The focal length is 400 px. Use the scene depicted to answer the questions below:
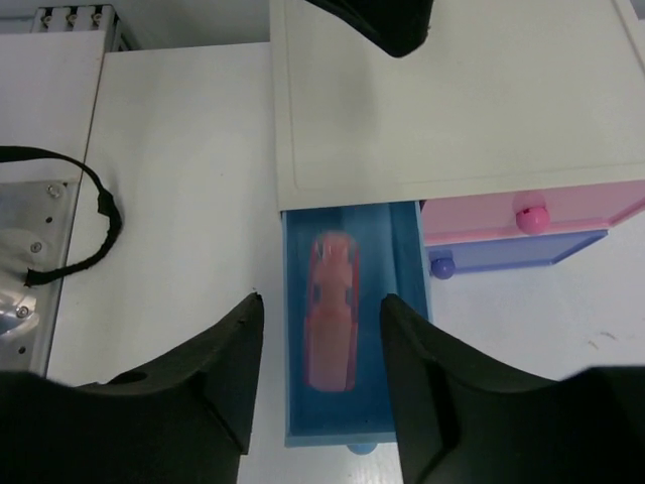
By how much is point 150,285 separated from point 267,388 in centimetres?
14.1

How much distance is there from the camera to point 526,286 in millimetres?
350

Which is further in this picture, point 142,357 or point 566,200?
point 142,357

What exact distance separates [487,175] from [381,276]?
0.266ft

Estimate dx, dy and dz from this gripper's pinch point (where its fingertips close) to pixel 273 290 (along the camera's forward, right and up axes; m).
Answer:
(0.205, -0.047, -0.017)

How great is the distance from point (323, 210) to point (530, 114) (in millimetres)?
130

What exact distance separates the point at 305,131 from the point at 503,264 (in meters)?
0.214

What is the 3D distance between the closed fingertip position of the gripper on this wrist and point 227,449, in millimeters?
65

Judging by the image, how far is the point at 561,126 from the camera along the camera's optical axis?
0.723ft

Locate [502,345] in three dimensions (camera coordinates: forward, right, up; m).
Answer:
(0.333, 0.146, -0.083)

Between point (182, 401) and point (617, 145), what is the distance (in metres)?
0.250

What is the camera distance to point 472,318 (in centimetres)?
34.2

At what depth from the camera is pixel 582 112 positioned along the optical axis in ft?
0.733

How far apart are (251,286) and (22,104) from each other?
330 millimetres

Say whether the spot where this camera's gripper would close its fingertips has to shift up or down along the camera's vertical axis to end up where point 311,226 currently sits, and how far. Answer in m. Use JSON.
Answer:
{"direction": "up", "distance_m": 0.033}

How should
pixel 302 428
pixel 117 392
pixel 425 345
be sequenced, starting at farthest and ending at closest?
1. pixel 302 428
2. pixel 425 345
3. pixel 117 392

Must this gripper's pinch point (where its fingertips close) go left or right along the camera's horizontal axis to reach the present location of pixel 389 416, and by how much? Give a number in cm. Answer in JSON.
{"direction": "right", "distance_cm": 3.4}

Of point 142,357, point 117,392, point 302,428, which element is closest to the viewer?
point 117,392

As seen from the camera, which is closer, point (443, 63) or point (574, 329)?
point (443, 63)

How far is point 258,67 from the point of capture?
44.0cm

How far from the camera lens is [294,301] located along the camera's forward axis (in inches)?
7.99

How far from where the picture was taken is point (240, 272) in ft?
1.180

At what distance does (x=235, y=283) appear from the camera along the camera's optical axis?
0.356m

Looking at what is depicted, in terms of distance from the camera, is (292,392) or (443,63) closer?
(292,392)

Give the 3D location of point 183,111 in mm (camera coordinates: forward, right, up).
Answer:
(421, -156, 145)

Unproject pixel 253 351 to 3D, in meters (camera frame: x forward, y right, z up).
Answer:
(0.126, -0.024, -0.033)

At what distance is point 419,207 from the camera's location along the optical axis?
0.214m
